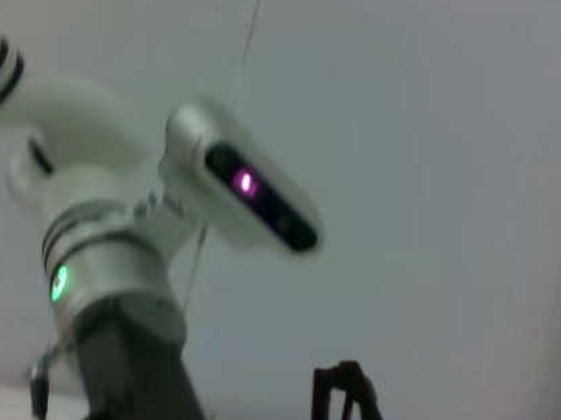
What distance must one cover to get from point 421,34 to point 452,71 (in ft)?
0.14

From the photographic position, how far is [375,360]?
0.76m

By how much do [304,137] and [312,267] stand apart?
115 millimetres

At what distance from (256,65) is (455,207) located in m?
0.22

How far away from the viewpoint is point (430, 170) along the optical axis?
731 millimetres

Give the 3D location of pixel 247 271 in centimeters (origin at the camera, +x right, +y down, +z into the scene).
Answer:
(-2.9, 5.4, 71.9)

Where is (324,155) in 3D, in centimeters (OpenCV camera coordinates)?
(3.8, -4.7, 71.1)

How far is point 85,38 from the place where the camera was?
25.81 inches

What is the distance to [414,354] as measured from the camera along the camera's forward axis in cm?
76.6

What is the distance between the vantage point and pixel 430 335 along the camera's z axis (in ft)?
2.51

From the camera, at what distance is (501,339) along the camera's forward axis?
0.78 metres

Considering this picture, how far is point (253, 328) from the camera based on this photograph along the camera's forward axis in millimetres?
732

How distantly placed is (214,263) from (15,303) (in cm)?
17.1

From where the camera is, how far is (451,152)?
2.399ft

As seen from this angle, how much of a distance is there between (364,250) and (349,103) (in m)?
0.13

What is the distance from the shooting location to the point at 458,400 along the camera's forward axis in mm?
783

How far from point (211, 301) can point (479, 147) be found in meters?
0.27

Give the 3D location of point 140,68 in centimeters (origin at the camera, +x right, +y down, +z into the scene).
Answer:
(-11.4, -11.6, 67.1)
